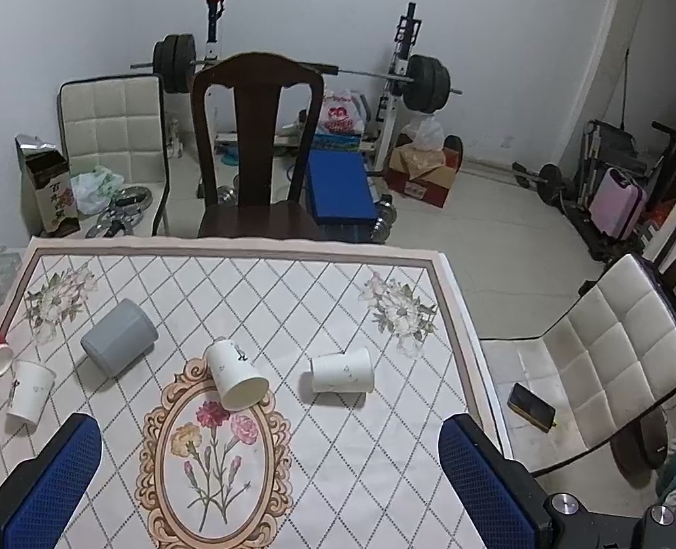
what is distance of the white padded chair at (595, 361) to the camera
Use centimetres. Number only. 97.1
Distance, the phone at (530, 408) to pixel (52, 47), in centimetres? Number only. 191.4
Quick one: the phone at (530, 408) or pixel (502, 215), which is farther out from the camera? pixel (502, 215)
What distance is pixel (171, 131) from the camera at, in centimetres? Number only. 215.5
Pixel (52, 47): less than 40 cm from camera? No
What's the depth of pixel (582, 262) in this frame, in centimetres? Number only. 237.1
